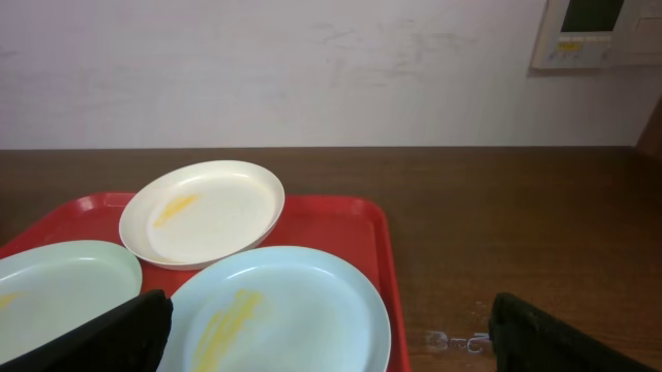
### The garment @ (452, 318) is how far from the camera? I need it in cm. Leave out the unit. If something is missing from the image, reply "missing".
missing

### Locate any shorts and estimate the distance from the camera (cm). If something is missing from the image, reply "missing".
missing

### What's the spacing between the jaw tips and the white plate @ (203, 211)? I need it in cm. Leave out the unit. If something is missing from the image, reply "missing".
35.3

